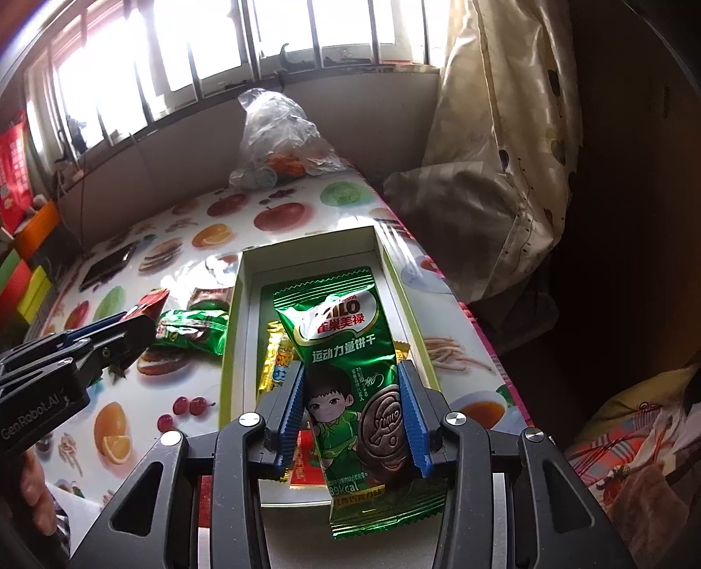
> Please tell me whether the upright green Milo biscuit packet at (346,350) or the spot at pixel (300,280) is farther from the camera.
The spot at pixel (300,280)
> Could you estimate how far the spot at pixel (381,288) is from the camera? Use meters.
0.262 metres
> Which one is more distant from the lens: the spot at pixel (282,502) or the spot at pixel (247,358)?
The spot at pixel (247,358)
